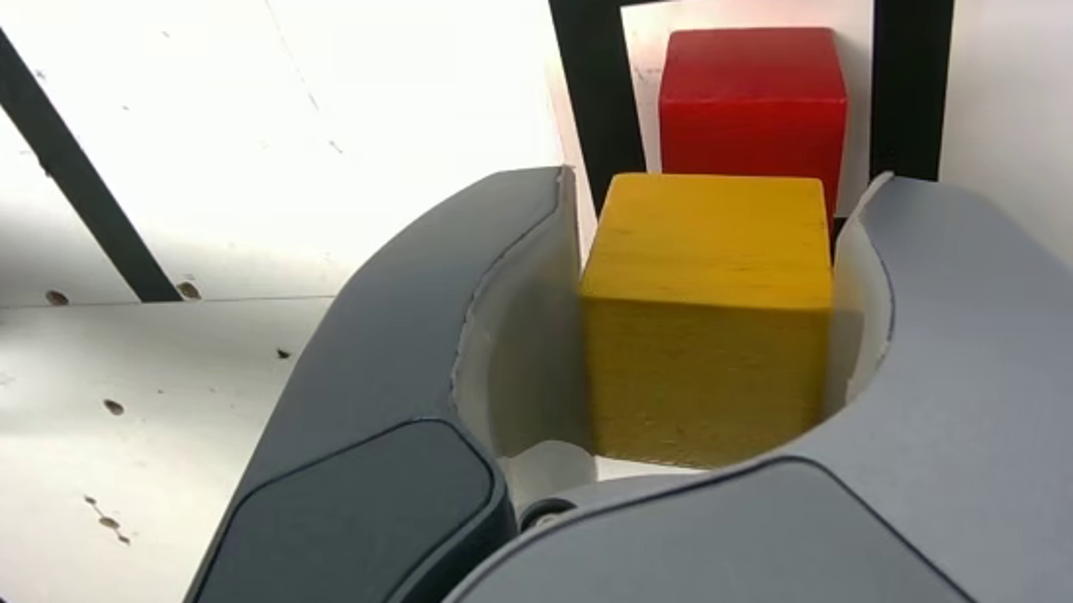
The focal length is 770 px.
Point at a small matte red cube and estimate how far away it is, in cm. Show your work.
Location: (750, 102)
Edges: (658, 104), (845, 124)
Size in the image = √((845 − 658)² + (124 − 104)²) = 188 px
True size ≈ 3.9 cm
Distance from the camera = focal length × true size / size in the image = 770 × 3.9 / 188 = 16.0 cm
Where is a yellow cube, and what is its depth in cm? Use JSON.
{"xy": [707, 275], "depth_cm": 11.6}
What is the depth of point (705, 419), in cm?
12.1
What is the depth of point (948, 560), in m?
0.054
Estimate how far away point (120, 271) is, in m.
0.290
